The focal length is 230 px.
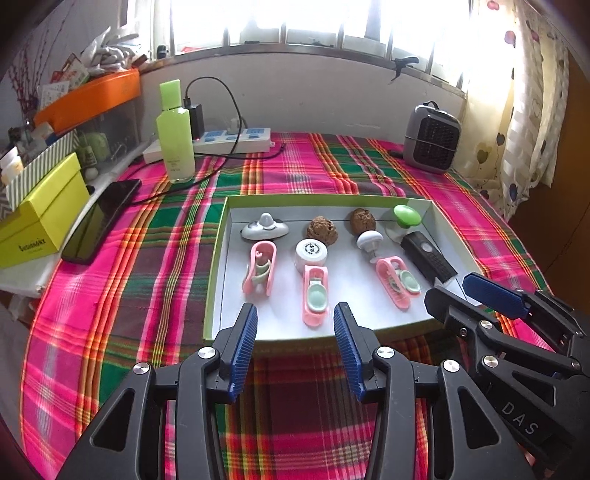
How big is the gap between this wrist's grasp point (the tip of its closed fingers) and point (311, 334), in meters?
0.042

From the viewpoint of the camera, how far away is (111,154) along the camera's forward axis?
1.157 feet

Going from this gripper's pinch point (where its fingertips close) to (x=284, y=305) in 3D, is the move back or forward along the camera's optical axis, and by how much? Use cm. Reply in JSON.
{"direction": "forward", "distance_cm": 4.6}

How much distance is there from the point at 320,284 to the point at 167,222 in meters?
0.193

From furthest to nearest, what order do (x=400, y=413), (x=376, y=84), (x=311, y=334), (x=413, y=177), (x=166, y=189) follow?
(x=376, y=84), (x=413, y=177), (x=166, y=189), (x=311, y=334), (x=400, y=413)

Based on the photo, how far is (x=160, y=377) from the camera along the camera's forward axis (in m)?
0.065

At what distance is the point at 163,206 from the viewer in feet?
0.847

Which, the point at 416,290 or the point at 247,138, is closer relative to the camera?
the point at 416,290

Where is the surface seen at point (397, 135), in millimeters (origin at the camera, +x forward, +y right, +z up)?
(556, 300, 339)

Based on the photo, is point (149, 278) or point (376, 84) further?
point (376, 84)

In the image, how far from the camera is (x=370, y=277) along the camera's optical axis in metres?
0.200

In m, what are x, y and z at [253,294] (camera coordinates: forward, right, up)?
(0.181, -0.033, -0.035)

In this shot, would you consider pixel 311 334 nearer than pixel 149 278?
Yes

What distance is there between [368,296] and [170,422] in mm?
187

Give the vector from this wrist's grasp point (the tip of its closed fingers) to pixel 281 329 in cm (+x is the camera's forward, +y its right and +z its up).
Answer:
(3.1, -1.0, -2.3)

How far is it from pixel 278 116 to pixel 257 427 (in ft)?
1.970

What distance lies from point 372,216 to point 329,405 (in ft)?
0.591

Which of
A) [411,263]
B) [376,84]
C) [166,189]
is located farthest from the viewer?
[376,84]

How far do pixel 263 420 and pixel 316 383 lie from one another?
0.146 feet

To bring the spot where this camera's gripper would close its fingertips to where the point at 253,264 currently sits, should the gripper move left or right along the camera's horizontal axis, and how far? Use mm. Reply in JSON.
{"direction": "left", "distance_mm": 33}

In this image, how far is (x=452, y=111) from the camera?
48.9 centimetres

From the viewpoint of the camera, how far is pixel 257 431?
0.111 meters

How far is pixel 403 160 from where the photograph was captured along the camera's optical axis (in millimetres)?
416

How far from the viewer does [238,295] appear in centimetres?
17.8

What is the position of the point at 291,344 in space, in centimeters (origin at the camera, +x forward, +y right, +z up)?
(12.8, -0.2, -5.6)

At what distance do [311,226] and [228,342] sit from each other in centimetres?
14.5

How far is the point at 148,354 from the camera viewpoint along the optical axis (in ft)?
0.447
